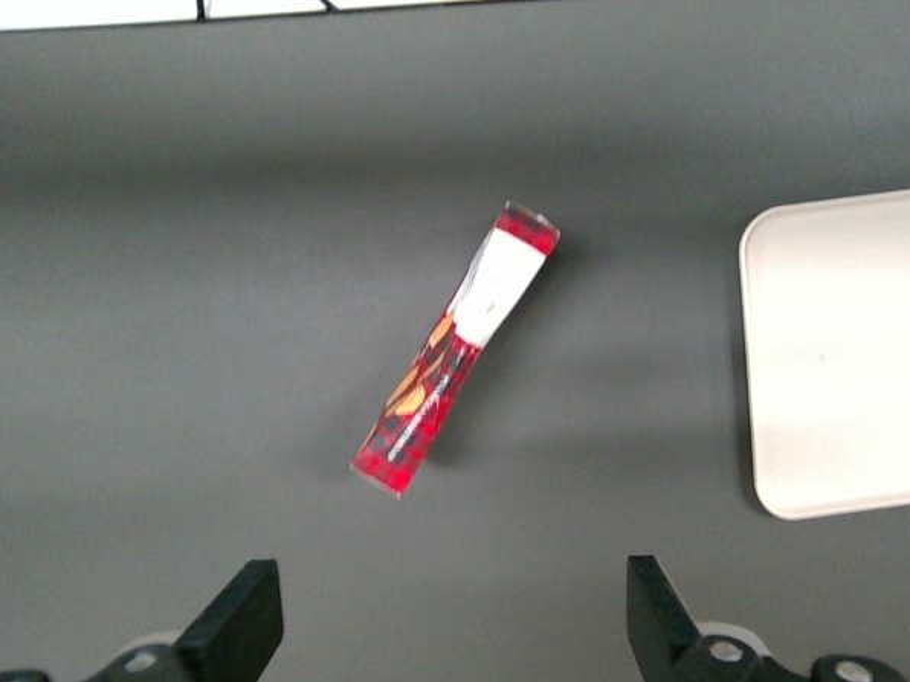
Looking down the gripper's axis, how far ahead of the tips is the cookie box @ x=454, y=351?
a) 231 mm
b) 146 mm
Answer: a)
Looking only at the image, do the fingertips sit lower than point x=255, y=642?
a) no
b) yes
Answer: a)
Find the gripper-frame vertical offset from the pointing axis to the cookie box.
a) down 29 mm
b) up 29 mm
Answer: b)
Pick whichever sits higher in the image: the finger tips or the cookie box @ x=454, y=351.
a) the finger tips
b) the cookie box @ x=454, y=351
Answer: b)
